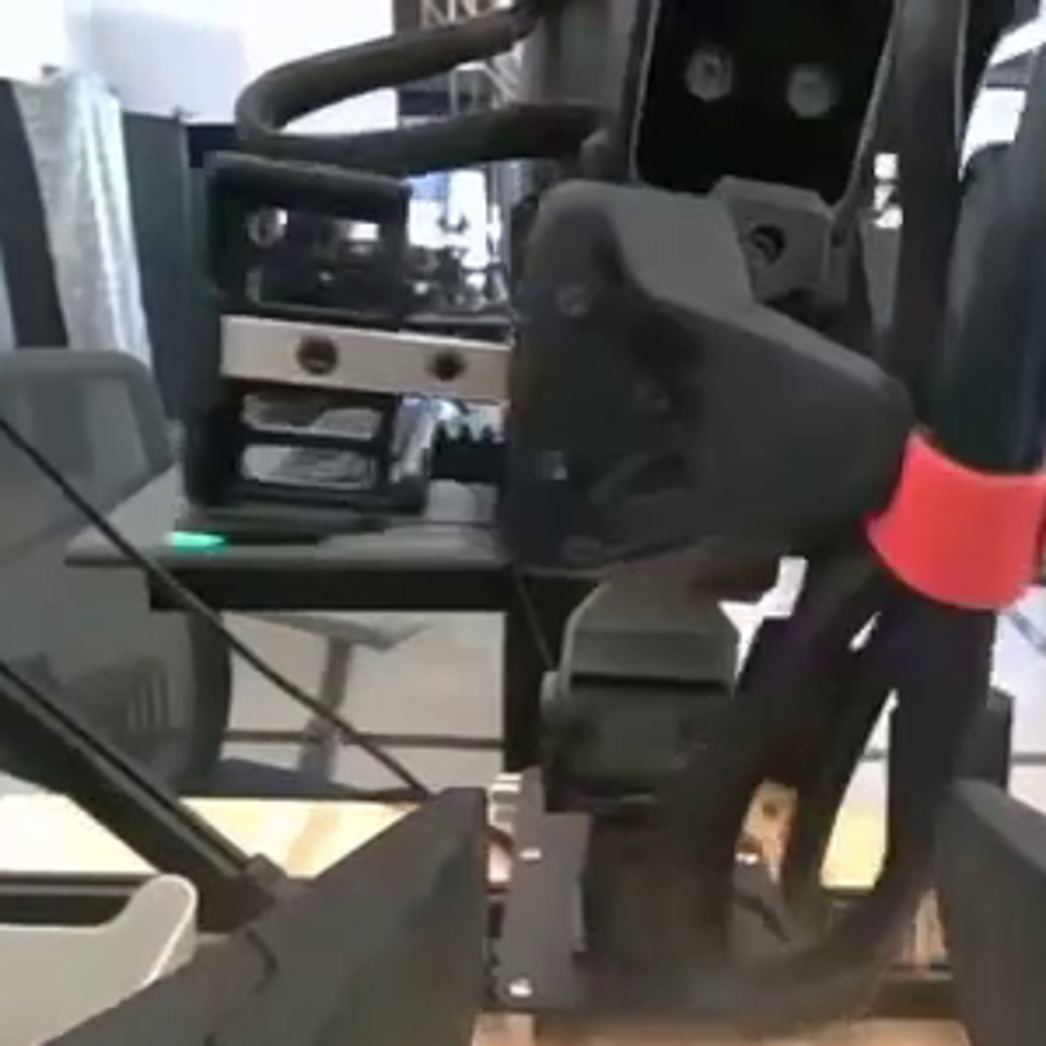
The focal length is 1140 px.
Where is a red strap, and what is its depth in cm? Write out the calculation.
Pixel: (960, 529)
Opposite edges: (889, 505), (1044, 546)
Span in the image = √((1044 − 889)² + (546 − 505)²) = 160 px
Actual span ≈ 1.8 cm
Depth = focal length × actual span ÷ span in the image = 1140 × 1.8 ÷ 160 = 12.8 cm
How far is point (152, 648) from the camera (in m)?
1.440
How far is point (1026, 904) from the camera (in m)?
0.086
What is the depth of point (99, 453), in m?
1.393
